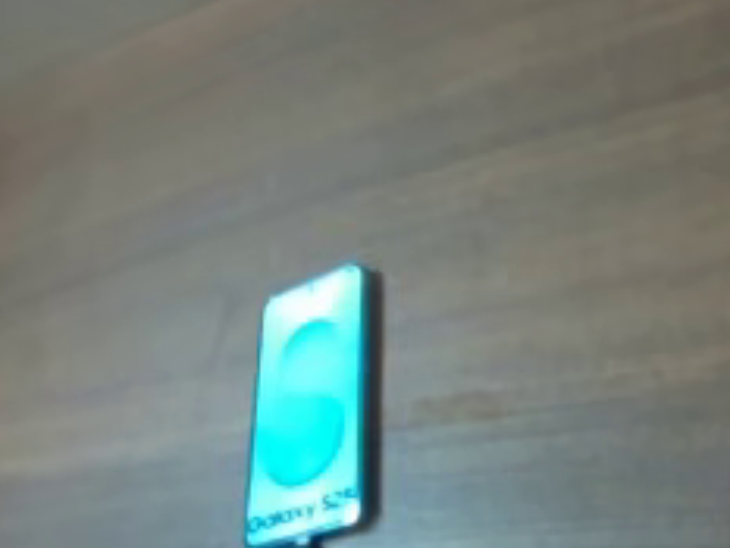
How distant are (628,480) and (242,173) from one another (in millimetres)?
352

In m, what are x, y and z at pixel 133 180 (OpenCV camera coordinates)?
(-0.156, -0.063, 0.730)

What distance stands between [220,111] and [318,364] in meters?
0.256

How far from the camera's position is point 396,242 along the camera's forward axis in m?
0.543

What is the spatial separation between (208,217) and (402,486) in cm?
26.2

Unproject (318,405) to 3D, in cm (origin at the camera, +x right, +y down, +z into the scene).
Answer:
(-2.1, 6.5, 50.5)

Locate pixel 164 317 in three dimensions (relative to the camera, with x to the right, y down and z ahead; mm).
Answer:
(-117, 27, 627)

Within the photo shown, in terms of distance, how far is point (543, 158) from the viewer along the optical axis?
1.682ft

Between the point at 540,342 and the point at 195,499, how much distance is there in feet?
0.662

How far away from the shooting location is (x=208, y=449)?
54.6cm

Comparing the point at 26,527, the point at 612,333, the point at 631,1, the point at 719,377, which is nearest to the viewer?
the point at 719,377

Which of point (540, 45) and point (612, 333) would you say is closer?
point (612, 333)

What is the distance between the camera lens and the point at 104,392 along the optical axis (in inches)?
24.61

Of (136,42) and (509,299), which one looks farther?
(136,42)

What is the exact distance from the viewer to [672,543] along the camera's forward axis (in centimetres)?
36.9

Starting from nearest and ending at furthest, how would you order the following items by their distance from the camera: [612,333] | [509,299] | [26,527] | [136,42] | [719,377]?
[719,377] → [612,333] → [509,299] → [26,527] → [136,42]

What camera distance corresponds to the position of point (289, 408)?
516mm

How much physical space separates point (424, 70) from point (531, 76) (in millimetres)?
79

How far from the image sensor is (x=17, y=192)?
81.8 cm

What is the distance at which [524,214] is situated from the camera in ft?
1.642

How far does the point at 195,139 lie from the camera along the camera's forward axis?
713 millimetres

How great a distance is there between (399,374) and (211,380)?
0.128 meters

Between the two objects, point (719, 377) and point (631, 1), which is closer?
point (719, 377)
